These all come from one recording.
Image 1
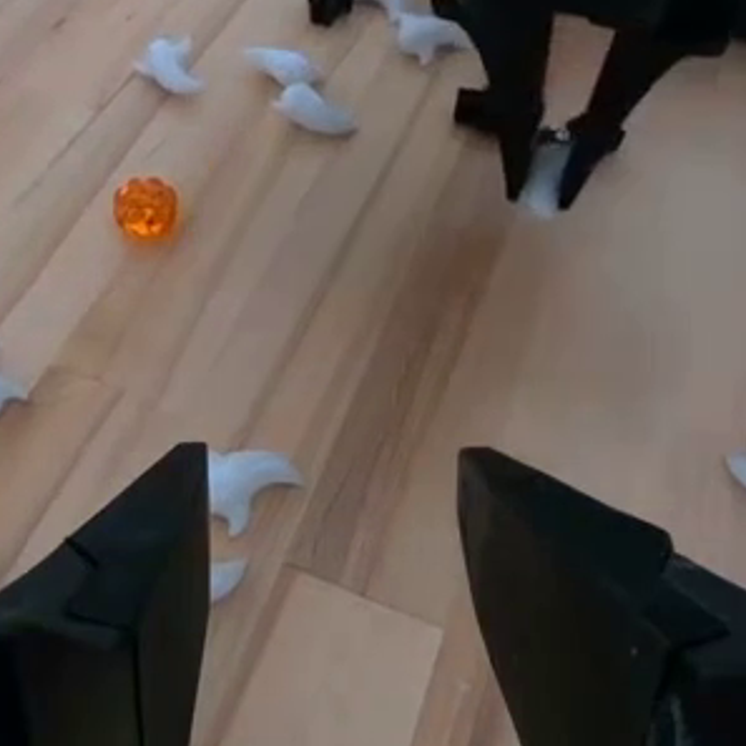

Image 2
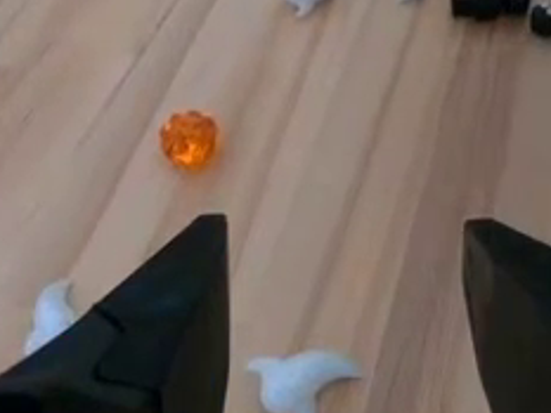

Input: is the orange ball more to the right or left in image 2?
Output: left
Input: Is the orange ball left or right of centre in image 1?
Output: left
